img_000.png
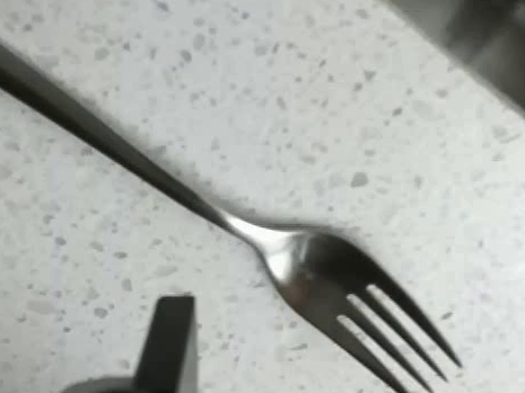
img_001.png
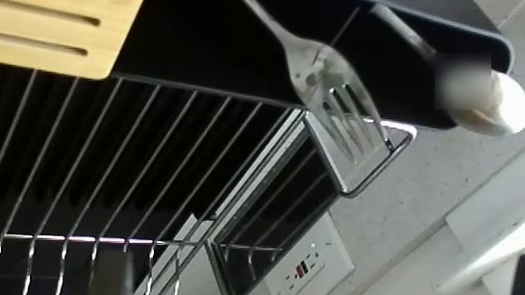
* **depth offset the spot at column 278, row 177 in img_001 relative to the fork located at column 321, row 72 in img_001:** 231 millimeters.
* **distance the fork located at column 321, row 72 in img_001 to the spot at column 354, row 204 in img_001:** 440 millimeters.
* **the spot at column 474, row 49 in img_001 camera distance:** 348 millimeters.
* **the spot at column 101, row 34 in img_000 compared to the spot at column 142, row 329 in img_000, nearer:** The spot at column 101, row 34 in img_000.
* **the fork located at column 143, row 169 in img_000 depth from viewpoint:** 203 millimeters.
